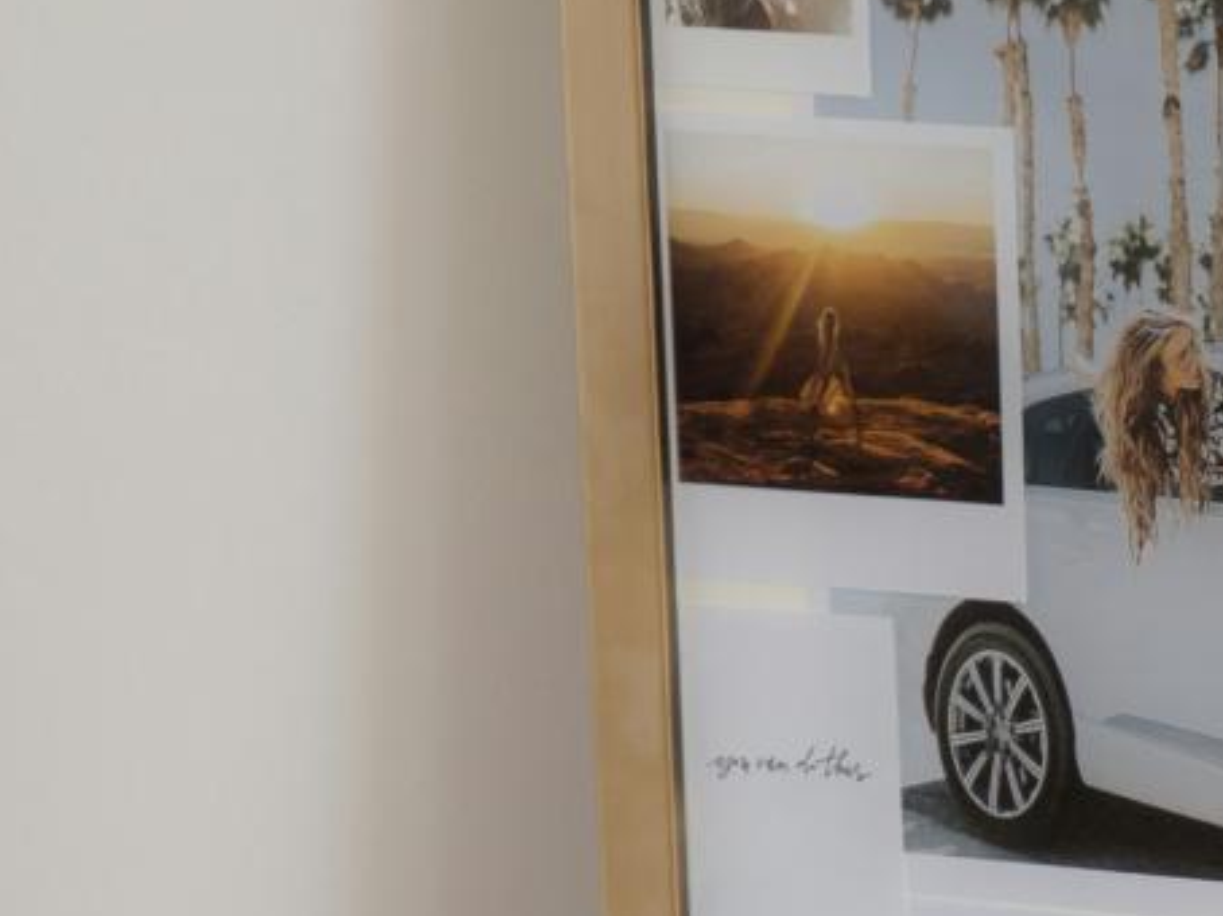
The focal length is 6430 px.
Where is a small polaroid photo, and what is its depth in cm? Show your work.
Pixel: (841, 354)
Edge pixels: (817, 125), (866, 585)
Size in pixels = √((866 − 817)² + (585 − 125)²) = 463 px
Physical size ≈ 11.5 cm
Depth = focal length × physical size ÷ size in pixels = 6430 × 11.5 ÷ 463 = 159.7 cm
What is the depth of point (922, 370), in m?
1.58
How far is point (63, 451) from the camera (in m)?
1.72
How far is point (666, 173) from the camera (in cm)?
158.8
